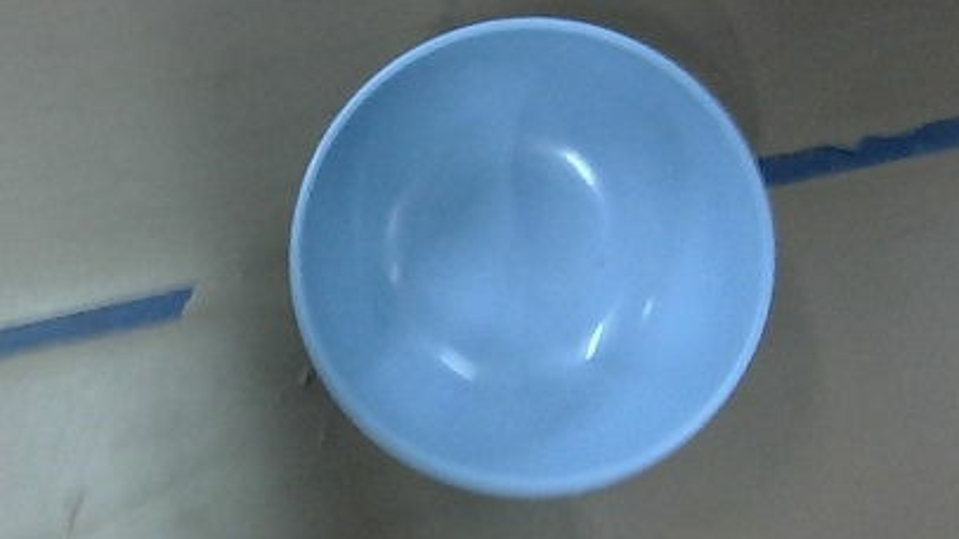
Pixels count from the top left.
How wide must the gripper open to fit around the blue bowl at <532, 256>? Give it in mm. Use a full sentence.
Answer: The width across the blue bowl at <532, 256> works out to 133 mm.
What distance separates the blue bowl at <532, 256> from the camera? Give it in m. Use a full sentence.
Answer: The distance between the lens and the blue bowl at <532, 256> is 0.35 m.
